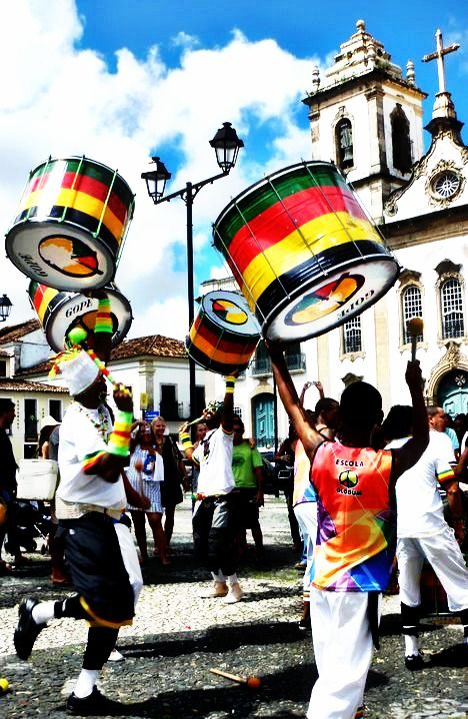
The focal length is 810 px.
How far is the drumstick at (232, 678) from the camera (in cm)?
483.6
